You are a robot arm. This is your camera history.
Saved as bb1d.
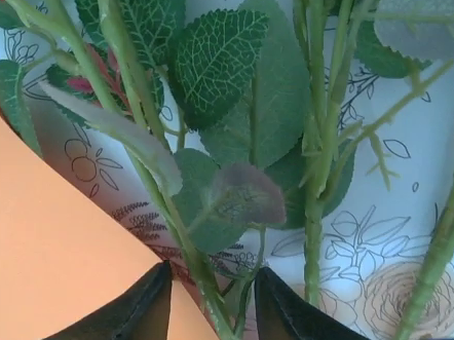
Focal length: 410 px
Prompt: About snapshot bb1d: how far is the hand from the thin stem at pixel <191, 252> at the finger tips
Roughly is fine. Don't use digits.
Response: four centimetres

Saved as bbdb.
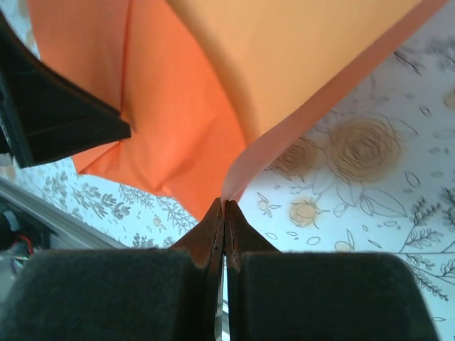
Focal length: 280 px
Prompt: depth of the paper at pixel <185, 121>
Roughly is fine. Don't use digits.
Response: twenty-one centimetres

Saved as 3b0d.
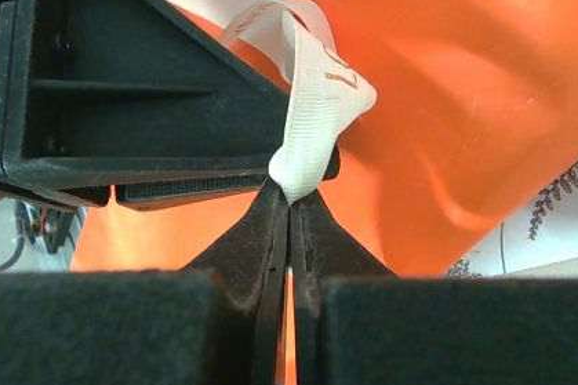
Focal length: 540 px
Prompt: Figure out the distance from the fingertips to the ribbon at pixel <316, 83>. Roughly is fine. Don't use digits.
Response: three centimetres

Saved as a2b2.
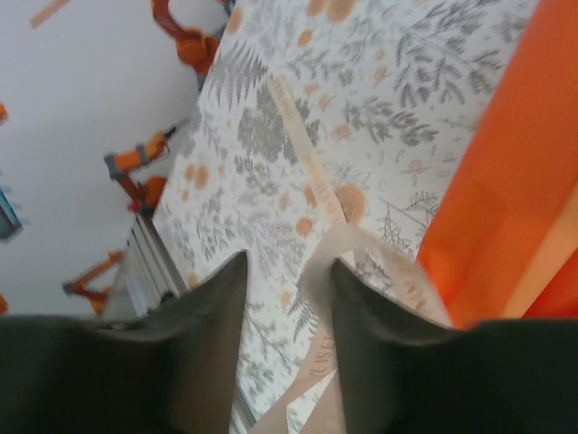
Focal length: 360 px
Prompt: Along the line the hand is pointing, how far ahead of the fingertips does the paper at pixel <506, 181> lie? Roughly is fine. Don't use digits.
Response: five centimetres

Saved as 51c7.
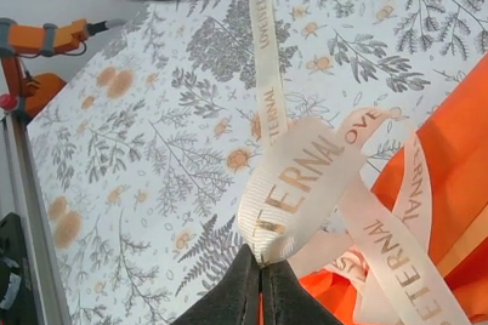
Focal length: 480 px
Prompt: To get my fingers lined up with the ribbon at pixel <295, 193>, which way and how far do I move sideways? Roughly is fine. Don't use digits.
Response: one centimetre to the right

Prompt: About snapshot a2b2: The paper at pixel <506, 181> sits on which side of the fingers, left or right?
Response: right

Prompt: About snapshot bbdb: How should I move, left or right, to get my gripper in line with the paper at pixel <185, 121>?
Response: left

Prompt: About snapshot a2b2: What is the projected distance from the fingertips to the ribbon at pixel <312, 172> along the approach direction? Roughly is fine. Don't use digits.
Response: twenty centimetres

